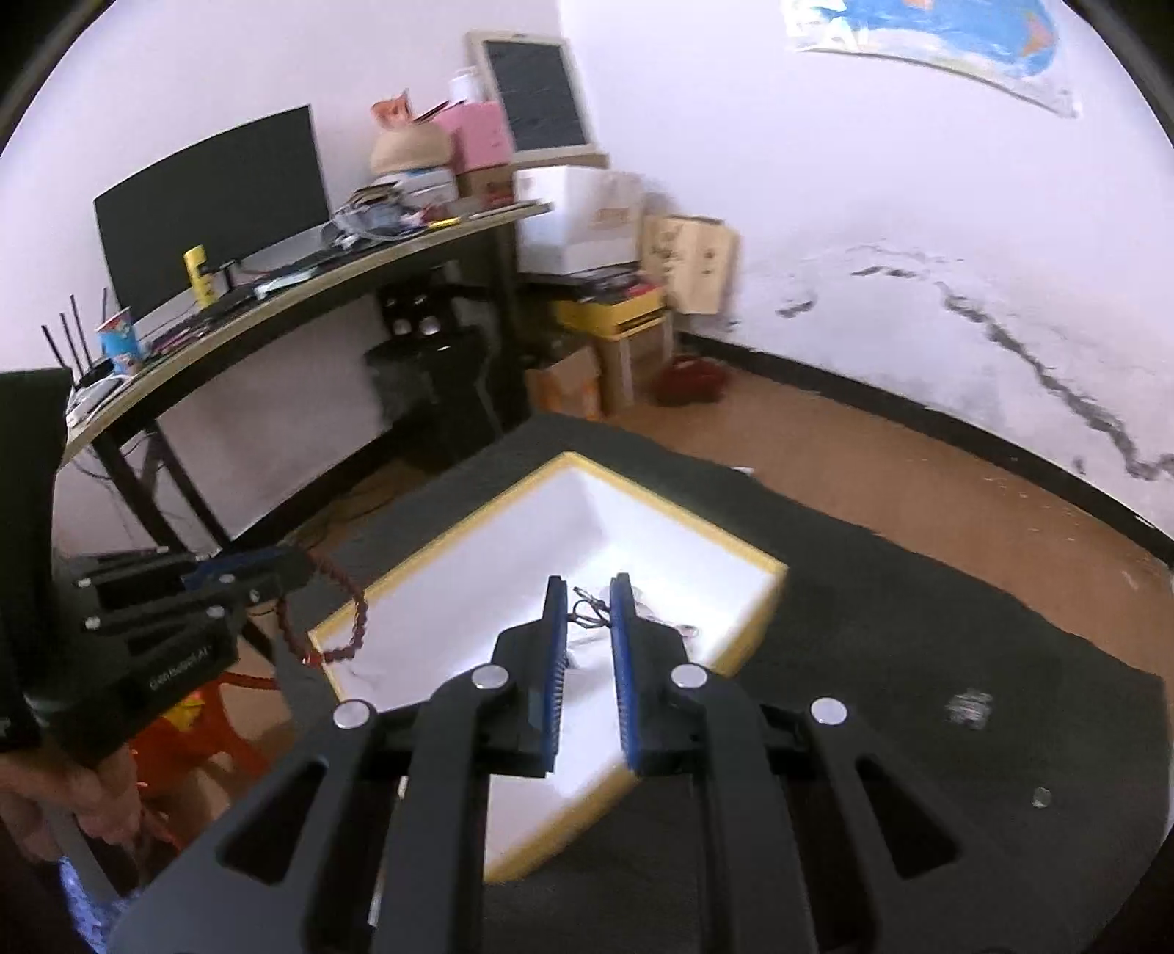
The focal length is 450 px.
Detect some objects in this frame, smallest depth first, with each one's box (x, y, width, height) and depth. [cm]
- white box: [327, 453, 459, 428], 41.3 cm
- brown cardboard box: [456, 164, 59, 44], 114.5 cm
- white box: [514, 166, 129, 108], 120.8 cm
- brown cardboard box: [525, 346, 77, 74], 127.5 cm
- brown cardboard box: [641, 216, 96, 99], 134.5 cm
- brown cardboard box: [594, 311, 80, 104], 143.1 cm

